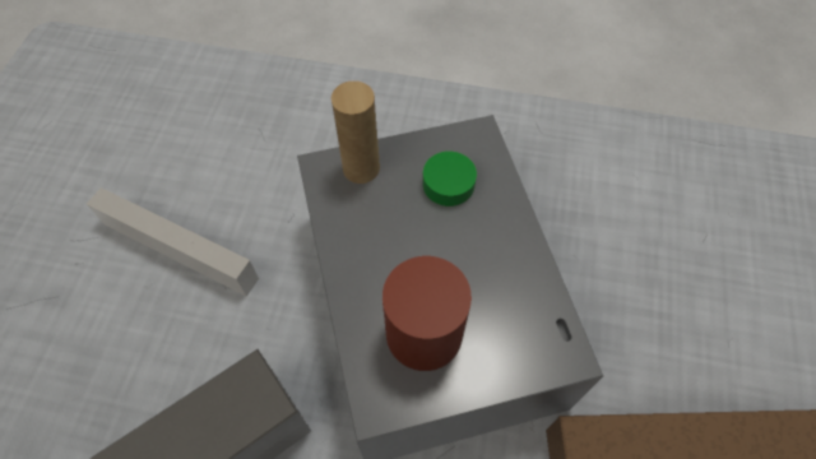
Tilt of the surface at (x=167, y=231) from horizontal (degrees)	0
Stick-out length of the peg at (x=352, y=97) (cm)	4.9
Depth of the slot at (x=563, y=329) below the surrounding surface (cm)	0.5
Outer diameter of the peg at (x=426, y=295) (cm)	3.1
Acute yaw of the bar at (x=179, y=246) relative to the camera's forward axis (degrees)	63
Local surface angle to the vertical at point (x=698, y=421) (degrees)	90
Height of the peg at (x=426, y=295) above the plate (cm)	3.8
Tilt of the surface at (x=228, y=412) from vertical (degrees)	90
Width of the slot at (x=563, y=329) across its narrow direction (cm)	0.4
